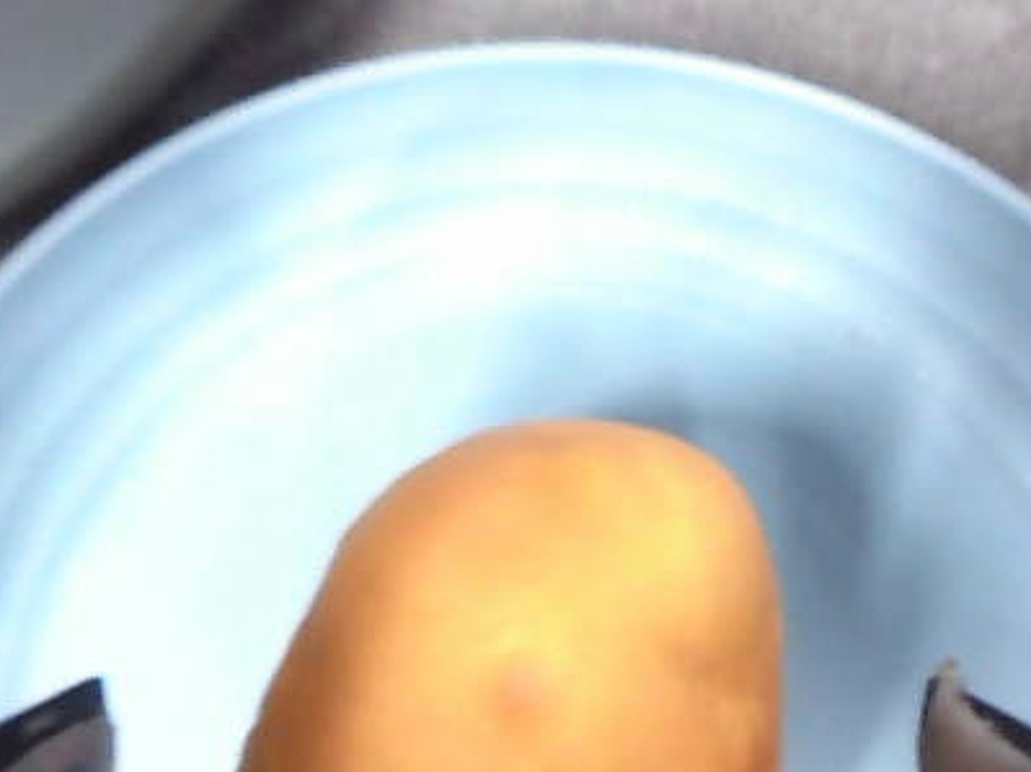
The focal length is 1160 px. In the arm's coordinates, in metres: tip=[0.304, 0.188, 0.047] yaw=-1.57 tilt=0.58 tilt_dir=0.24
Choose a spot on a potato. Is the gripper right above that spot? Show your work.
Potato: pixel (512, 750)
Where the gripper would land: (518, 709)
Offset right in the picture ≈ 0.002 m
Offset up in the picture ≈ -0.003 m
Picture right, in the arm's axes = (cos(yaw), sin(yaw)) = (cos(-1.57), sin(-1.57)) = (0.001, -1.000)
Picture up, in the arm's axes = (-sin(yaw), cos(yaw)) = (1.000, 0.001)
Move = offset right * picture right + offset up * picture up = 0.002 * (0.001, -1.000) + (-0.003) * (1.000, 0.001) = (-0.003, -0.002) m
Target = tip + move = (0.304, 0.188) + (-0.003, -0.002) = (0.301, 0.186) m
Distance to move = sqrt((-0.003)^2 + (-0.002)^2) = 0.004 m
Lined up (within 0.02 m)? 0.004 < 0.02, so yes
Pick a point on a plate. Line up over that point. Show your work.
Plate: pixel (450, 231)
Where the gripper would land: (518, 709)
Offset right in the picture ≈ -0.015 m
Offset up in the picture ≈ 0.069 m
Picture right, in the arm's axes = (cos(yaw), sin(yaw)) = (cos(-1.57), sin(-1.57)) = (0.001, -1.000)
Picture up, in the arm's axes = (-sin(yaw), cos(yaw)) = (1.000, 0.001)
Move = offset right * picture right + offset up * picture up = -0.015 * (0.001, -1.000) + 0.069 * (1.000, 0.001) = (0.069, 0.015) m
Target = tip + move = (0.304, 0.188) + (0.069, 0.015) = (0.373, 0.203) m
Distance to move = sqrt(0.069^2 + 0.015^2) = 0.071 m
Lined up already (within 0.02 m)? 0.071 >= 0.02, so no
